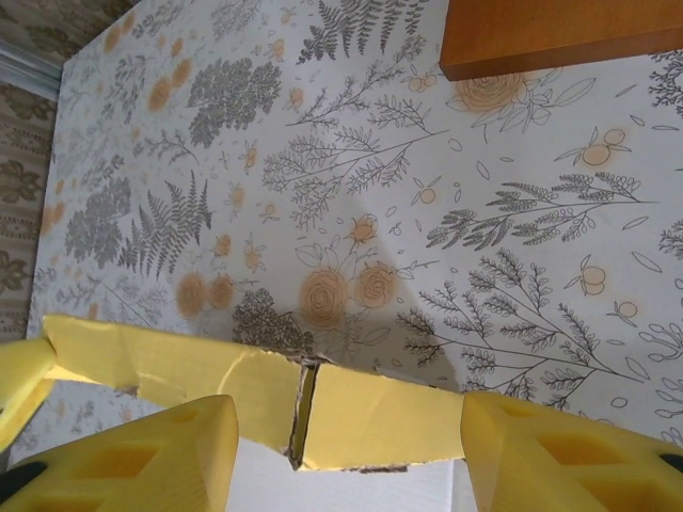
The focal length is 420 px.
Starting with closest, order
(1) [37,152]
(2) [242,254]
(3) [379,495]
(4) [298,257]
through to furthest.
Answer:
1. (3) [379,495]
2. (4) [298,257]
3. (2) [242,254]
4. (1) [37,152]

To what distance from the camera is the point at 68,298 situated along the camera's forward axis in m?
0.503

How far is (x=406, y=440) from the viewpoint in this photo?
0.127m

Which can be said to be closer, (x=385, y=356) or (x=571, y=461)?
(x=571, y=461)

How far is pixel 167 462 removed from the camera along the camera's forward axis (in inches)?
2.52

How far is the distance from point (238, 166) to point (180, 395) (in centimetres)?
24.6

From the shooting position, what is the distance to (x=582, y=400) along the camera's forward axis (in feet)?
0.630

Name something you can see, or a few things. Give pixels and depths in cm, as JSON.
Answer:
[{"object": "brown wooden block", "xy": [556, 32], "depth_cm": 20.7}]

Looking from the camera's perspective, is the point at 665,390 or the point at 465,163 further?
the point at 465,163

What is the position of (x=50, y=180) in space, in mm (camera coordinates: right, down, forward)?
(-423, -108, 592)

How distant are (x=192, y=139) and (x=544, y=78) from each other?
0.315 metres

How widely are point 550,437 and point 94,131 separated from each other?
0.620 meters

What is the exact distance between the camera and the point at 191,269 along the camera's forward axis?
1.227 feet

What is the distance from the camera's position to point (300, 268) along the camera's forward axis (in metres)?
0.302

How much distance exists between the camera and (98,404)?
1.402 ft

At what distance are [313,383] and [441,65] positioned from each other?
203 mm

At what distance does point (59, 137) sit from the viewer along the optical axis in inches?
23.77

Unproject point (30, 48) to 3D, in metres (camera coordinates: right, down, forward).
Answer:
(-0.478, -0.315, 0.628)
